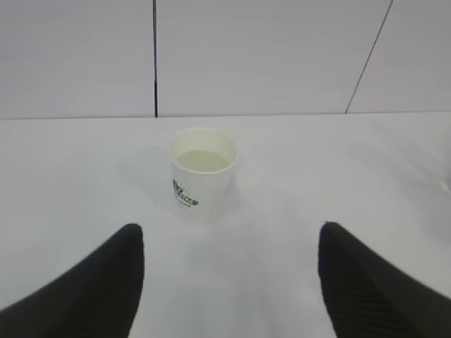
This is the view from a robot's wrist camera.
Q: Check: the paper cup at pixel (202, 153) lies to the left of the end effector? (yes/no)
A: Yes.
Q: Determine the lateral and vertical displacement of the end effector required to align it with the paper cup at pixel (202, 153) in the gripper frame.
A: Left 3.4 centimeters, then down 6.6 centimeters.
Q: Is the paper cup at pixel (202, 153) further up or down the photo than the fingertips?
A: Up.
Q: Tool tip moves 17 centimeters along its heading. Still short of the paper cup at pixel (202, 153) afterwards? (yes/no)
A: Yes.
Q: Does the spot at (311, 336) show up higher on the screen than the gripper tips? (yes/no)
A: No.
